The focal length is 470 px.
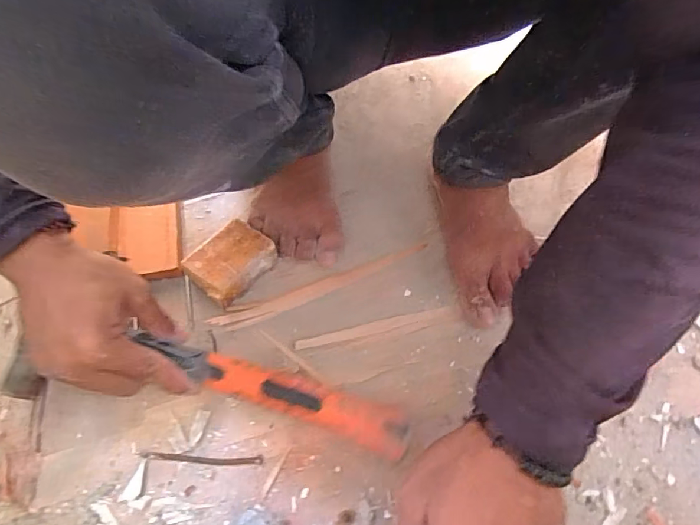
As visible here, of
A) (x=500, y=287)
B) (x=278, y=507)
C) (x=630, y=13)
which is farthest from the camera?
(x=500, y=287)

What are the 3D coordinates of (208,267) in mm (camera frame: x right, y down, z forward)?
(-129, 5, 423)

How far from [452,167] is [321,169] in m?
0.13

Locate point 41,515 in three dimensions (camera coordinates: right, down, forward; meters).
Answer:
(-0.233, 0.191, 0.351)

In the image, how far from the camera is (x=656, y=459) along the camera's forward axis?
1.239 ft

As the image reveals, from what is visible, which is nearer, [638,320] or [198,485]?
[638,320]

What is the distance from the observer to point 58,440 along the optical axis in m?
0.38

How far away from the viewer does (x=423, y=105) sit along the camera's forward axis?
23.33 inches

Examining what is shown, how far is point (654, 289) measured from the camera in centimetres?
22.1

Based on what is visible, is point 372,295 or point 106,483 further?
point 372,295

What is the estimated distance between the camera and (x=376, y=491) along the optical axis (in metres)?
0.36

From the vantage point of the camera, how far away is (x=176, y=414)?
1.262ft

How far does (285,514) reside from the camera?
1.161 ft

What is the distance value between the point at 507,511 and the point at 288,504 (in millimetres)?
184

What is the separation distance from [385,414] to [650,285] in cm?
20.1

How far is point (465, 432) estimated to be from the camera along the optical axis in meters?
0.26

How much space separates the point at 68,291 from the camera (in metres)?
0.31

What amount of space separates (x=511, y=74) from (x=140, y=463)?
43.9cm

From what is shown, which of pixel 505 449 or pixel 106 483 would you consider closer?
pixel 505 449

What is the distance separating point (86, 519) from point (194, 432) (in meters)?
0.09

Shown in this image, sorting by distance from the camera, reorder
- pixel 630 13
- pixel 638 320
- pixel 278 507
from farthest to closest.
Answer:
pixel 278 507 > pixel 630 13 > pixel 638 320

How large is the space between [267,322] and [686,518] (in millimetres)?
372

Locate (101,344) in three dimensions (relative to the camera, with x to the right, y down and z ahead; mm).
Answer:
(-165, 54, 310)
